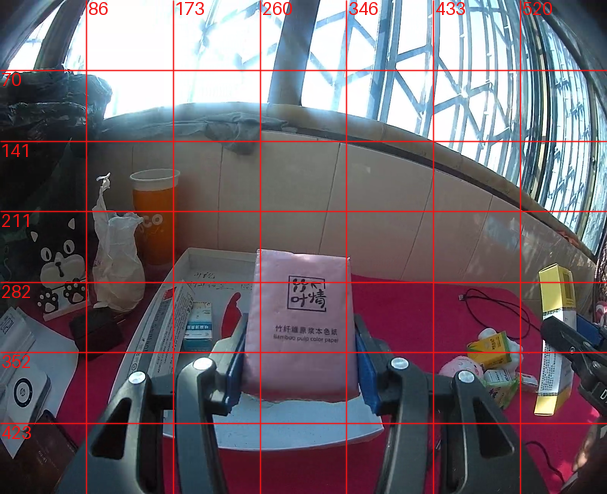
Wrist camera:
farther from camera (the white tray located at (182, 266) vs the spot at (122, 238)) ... The white tray located at (182, 266)
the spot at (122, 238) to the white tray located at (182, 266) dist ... 0.133 meters
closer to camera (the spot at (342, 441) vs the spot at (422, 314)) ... The spot at (342, 441)
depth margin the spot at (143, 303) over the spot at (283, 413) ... 0.085 meters
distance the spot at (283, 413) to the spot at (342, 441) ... 0.074 meters
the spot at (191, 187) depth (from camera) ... 0.382 meters
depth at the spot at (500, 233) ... 0.449 meters
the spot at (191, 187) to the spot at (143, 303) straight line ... 0.219 meters
